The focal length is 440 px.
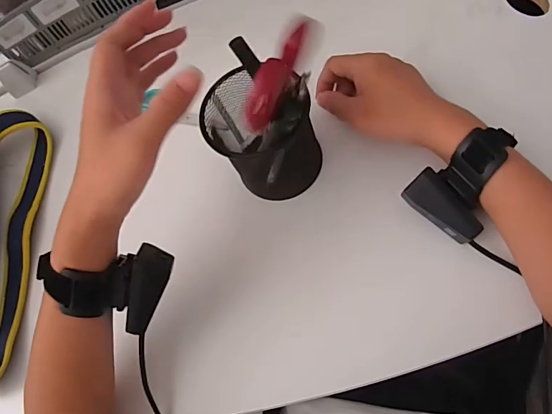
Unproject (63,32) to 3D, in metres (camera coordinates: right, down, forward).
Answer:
(-0.296, -0.243, 0.527)

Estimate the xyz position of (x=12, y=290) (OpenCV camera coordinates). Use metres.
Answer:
(-0.301, 0.093, 0.433)

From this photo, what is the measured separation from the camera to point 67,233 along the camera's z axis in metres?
0.267

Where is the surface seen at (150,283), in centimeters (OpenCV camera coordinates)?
(-9.3, 5.6, 31.4)

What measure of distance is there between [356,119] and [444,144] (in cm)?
8.3

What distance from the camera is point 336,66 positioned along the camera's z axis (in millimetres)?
380

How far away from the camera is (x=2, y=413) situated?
1.304 ft

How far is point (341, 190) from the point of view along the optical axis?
1.310ft

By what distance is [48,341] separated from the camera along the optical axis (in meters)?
0.284

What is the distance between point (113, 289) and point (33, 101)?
378 mm

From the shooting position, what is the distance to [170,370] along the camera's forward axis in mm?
371

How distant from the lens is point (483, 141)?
311 millimetres

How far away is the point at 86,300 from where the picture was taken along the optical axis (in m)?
0.285

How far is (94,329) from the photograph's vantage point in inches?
11.77

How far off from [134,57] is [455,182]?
0.874 feet
